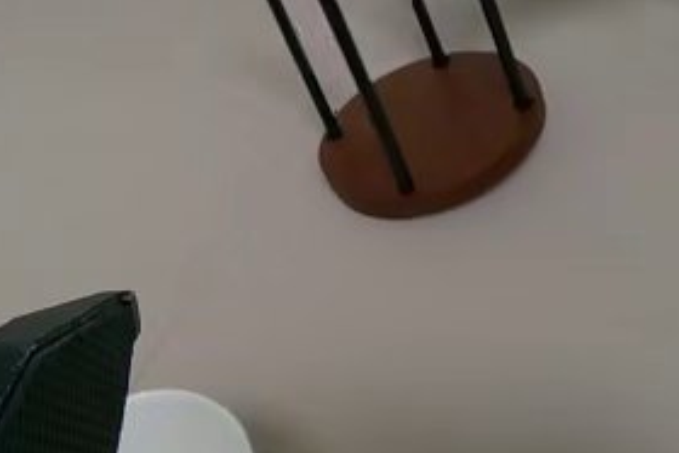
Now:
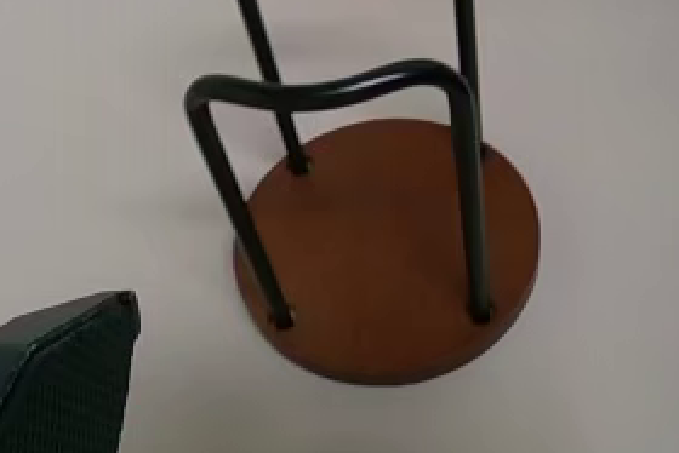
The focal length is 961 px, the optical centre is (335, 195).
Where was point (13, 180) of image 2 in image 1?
[419, 282]
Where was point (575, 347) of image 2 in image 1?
out of view
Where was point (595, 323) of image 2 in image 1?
out of view
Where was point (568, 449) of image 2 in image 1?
out of view
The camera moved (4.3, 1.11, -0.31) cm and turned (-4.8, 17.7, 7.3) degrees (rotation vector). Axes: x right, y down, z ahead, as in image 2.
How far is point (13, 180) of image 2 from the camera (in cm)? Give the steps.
Match in image 1: (419, 282)
Lens distortion: small
Corrected for the turn = (419, 282) rotated by (4.8, -17.7, -7.3) degrees = (125, 209)
Parallax in x = 125 - 13 = 112 px
Pixels from centre = 125 - 335 = -210 px
Depth = (focal length × move right - pixels from centre × move ahead) / parallax = (961 × 4.3 - (-210) × (-0.31)) / 112 = (4132.3 - 65.1) / 112 = 4067.2 / 112 = 36.3 cm
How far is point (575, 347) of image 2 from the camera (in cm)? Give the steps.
Match in image 1: out of view, so can't triangulate
Depth by eye ≈ 28.7 cm
